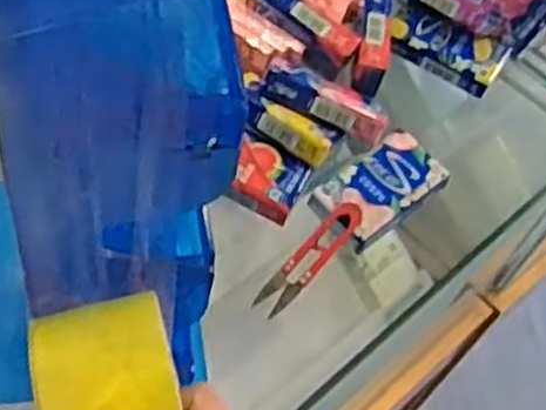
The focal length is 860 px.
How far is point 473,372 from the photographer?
1.507 meters

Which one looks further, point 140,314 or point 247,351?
point 247,351

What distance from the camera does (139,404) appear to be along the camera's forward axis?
14.01 inches

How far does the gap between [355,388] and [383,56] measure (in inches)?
12.82

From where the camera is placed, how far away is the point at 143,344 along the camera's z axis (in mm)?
362

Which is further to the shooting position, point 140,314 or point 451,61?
point 451,61

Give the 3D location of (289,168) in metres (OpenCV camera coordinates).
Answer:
(0.010, -0.026, 0.608)

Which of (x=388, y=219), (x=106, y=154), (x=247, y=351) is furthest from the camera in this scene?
(x=247, y=351)

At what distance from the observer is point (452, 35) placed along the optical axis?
2.258ft

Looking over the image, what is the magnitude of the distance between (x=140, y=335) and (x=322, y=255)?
236 mm

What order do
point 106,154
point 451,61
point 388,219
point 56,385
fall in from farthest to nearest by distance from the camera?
point 451,61, point 388,219, point 56,385, point 106,154

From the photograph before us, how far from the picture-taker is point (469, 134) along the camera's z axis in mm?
946

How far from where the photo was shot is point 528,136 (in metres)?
0.937

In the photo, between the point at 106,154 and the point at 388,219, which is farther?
the point at 388,219

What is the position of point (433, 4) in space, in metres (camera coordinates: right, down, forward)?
(0.123, -0.156, 0.679)

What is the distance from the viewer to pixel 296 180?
0.603 meters

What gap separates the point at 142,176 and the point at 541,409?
4.353 feet

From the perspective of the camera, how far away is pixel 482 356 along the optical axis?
4.994 feet

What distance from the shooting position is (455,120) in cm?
93.8

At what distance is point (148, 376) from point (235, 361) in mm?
483

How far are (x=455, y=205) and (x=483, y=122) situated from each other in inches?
3.72

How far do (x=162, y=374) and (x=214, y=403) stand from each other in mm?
25

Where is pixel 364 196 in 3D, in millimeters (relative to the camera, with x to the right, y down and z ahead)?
(62, -6, 604)
